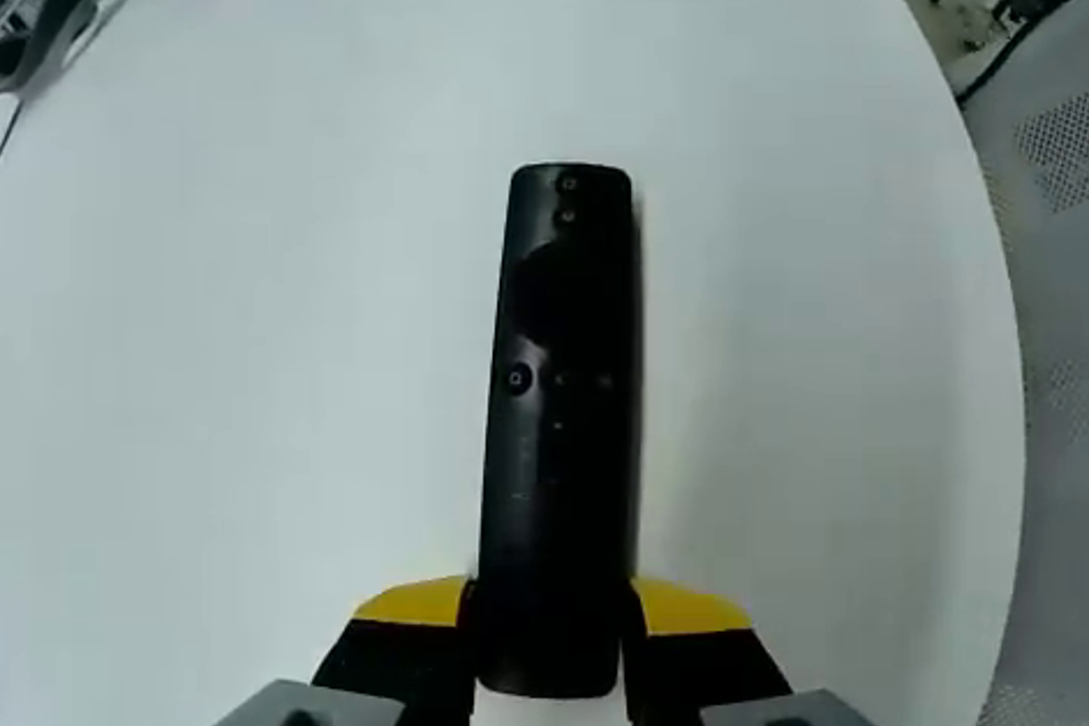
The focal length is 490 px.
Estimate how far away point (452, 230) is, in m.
0.152
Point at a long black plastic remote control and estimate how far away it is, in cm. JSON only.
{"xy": [546, 604], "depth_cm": 10.1}
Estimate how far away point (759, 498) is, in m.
0.128
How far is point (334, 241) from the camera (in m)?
0.152
